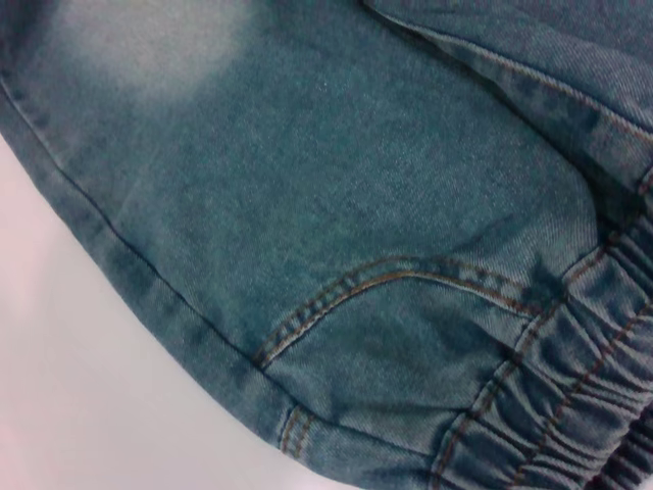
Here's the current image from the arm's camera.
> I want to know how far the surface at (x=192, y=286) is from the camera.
0.279 m
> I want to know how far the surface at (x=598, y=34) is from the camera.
0.228 m
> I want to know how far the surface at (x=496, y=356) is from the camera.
0.220 m
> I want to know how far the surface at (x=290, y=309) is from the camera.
0.257 m
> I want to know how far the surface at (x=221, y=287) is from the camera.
0.273 m
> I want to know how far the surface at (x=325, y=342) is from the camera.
0.246 m
